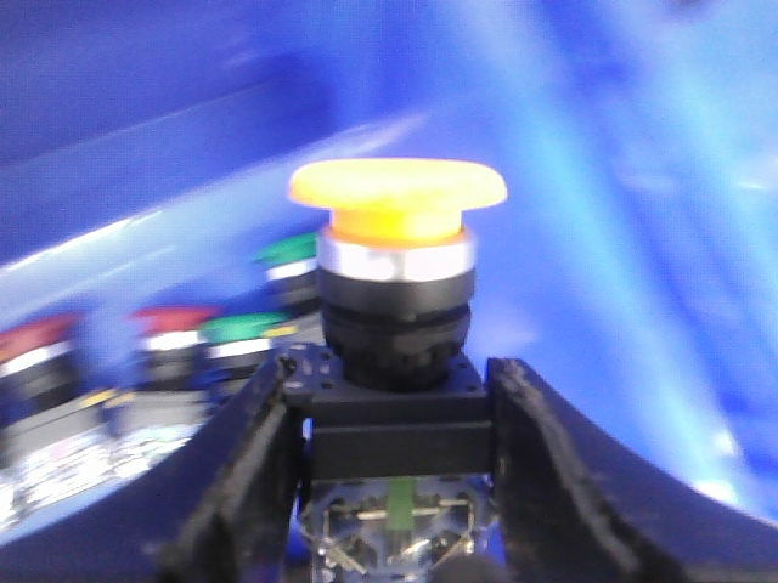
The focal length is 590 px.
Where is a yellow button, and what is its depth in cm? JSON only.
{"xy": [384, 201], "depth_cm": 9.6}
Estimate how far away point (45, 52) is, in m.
0.240
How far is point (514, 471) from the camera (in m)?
0.095
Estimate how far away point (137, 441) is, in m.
0.270
